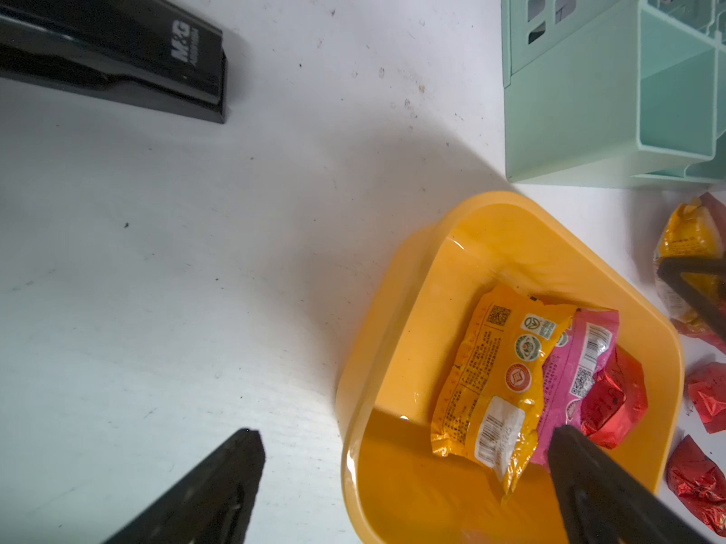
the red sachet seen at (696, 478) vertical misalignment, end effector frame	9.7 in down
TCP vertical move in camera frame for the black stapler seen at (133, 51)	up
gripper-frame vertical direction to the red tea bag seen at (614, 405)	down
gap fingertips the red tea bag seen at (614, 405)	7.4 in
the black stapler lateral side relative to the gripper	left
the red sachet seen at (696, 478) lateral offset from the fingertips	12.1 in right
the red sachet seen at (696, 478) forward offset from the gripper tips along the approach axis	5.2 in
